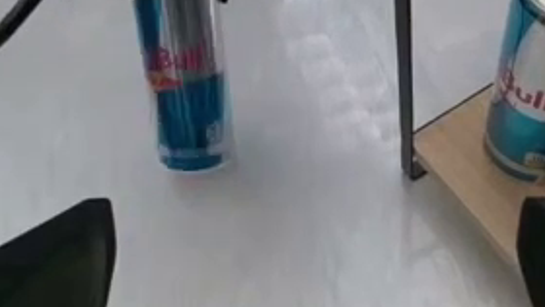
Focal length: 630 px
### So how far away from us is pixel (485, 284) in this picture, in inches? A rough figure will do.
15

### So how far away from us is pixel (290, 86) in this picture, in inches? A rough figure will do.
18

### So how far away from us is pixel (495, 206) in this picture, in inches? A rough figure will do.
14

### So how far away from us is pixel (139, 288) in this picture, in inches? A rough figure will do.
16

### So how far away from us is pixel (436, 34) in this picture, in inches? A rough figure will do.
18

